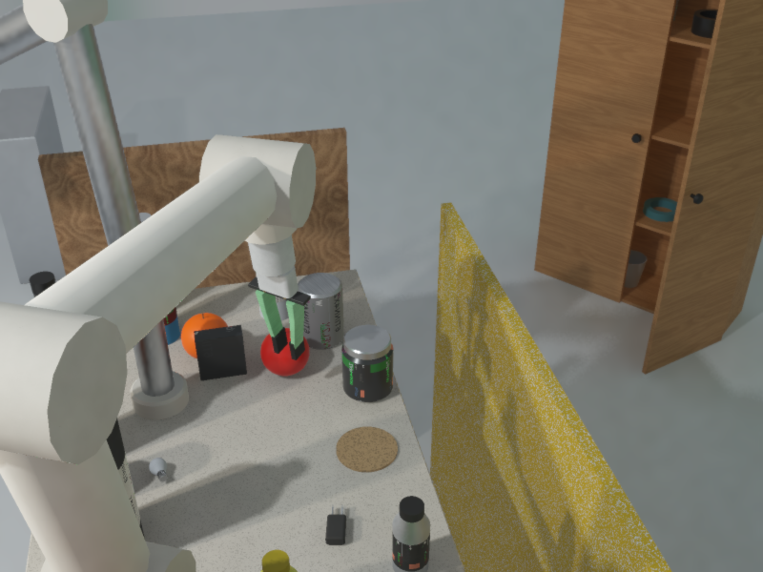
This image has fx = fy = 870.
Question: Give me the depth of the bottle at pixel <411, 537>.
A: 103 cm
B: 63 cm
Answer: A

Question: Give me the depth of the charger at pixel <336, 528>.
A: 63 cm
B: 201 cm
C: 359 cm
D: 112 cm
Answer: D

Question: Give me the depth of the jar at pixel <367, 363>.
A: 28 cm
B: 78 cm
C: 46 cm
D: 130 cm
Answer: D

